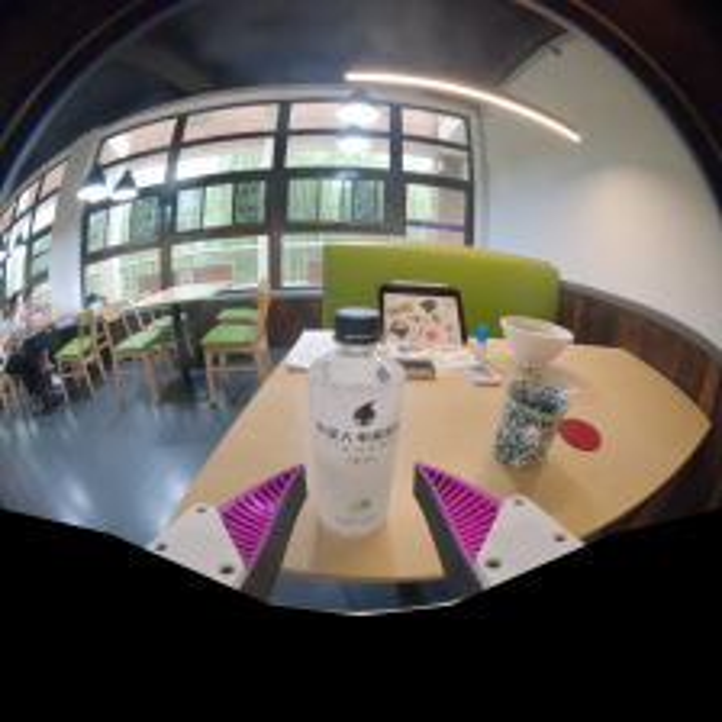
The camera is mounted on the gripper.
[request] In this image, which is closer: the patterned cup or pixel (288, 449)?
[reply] The nearer to the camera, of the patterned cup and pixel (288, 449), is the patterned cup.
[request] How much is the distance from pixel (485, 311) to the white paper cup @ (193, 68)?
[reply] I don't see any white paper cup in this image.
